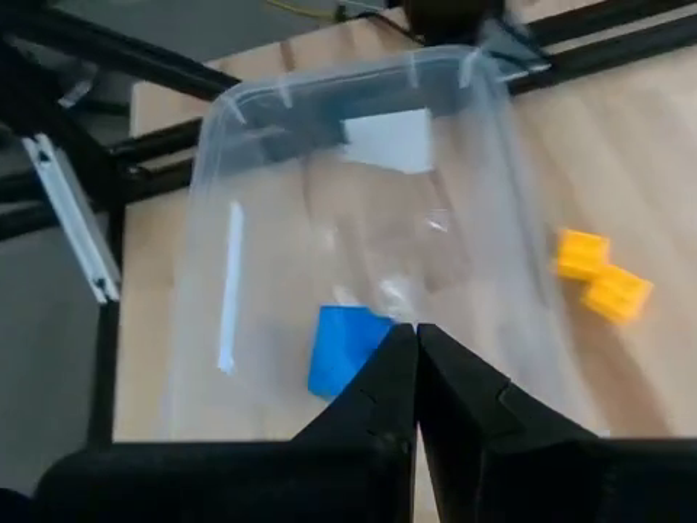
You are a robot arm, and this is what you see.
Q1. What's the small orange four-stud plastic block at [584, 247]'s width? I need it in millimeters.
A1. 34 mm or so.

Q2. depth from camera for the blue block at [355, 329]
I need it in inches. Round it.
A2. Roughly 13 in from the viewpoint.

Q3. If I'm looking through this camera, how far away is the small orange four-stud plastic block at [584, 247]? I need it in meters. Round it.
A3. Estimated at 0.35 m.

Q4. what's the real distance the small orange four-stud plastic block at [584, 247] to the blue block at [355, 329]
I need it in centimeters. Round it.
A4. I'd say 18 cm.

